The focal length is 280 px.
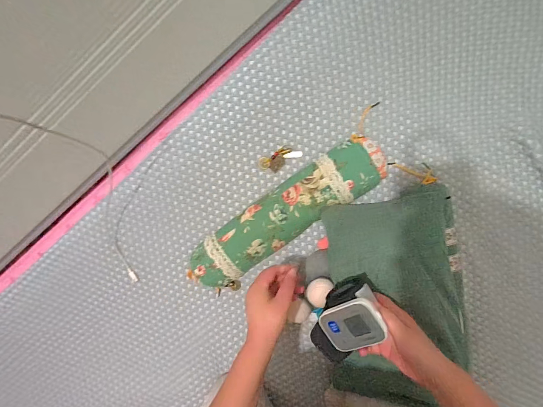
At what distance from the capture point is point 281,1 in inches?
20.69

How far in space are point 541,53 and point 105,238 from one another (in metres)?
0.903

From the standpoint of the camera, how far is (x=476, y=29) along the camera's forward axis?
0.500 metres

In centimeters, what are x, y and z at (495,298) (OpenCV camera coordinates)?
(44.9, 19.0, 53.9)

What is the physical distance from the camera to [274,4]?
527 mm

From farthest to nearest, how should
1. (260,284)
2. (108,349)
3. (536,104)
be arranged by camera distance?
1. (108,349)
2. (536,104)
3. (260,284)

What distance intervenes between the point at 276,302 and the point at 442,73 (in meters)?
0.501

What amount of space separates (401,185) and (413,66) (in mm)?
218

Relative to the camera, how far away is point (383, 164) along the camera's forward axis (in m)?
0.516

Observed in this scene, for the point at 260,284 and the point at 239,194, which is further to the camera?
the point at 239,194

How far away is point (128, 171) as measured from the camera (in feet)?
1.970

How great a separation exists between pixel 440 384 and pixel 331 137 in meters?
0.425

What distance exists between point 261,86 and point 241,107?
5.4 centimetres

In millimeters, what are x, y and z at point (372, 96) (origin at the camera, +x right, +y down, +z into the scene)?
(191, -201, 534)

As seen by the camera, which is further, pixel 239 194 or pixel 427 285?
pixel 239 194

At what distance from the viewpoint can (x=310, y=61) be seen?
538 mm

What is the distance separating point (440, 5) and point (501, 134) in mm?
257

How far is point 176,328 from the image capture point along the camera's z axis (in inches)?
24.63

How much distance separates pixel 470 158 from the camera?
0.519 m

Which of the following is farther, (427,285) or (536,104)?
(536,104)

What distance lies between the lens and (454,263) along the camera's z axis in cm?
47.5

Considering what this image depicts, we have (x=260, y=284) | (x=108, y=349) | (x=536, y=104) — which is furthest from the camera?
(x=108, y=349)

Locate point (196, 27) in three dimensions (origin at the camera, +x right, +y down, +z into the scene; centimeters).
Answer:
(-13.0, -31.0, 52.3)
